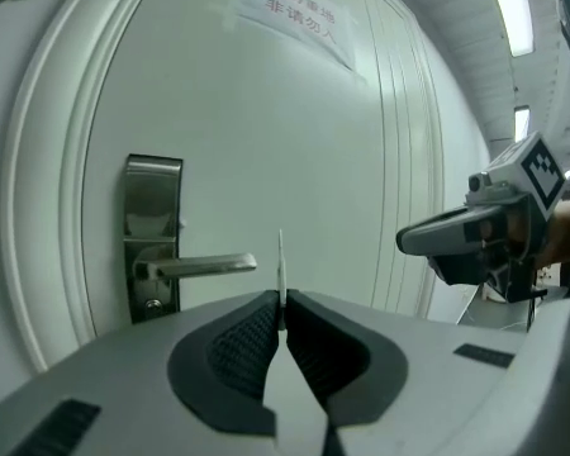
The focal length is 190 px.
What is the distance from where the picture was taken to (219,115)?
234 millimetres

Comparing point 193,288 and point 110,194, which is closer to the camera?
point 110,194

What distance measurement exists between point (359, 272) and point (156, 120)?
476 millimetres

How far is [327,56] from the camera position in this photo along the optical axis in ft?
1.014

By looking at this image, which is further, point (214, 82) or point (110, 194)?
point (214, 82)

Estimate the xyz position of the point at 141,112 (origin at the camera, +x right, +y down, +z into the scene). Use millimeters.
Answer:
(-187, -145, 181)

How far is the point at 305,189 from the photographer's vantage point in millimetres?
324

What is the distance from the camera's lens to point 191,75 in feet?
0.660

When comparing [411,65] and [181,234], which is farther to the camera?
[411,65]

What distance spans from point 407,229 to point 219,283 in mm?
250

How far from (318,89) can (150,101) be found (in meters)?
0.297

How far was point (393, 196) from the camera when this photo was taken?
0.469 metres

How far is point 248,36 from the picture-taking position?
22.5cm

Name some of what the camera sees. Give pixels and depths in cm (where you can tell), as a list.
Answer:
- lock plate [152, 232]: 20.6 cm
- thin key [280, 261]
- paper notice [293, 4]
- keyhole [152, 307]: 21.7 cm

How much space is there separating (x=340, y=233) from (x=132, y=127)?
38.9 cm

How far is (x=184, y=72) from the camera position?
7.68 inches

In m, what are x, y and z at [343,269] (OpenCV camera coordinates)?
(0.124, 0.089, 0.400)

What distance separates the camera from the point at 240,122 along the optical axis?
0.250 meters
